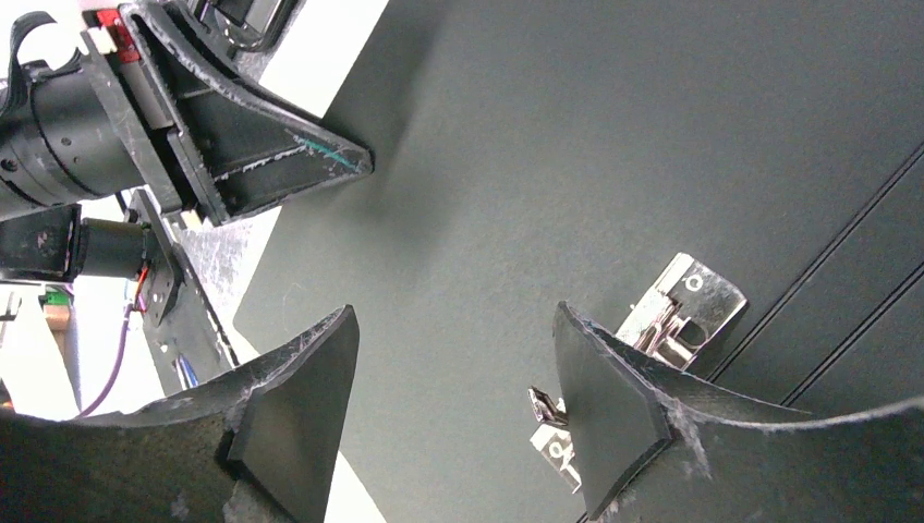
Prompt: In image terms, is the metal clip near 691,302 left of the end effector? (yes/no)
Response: No.

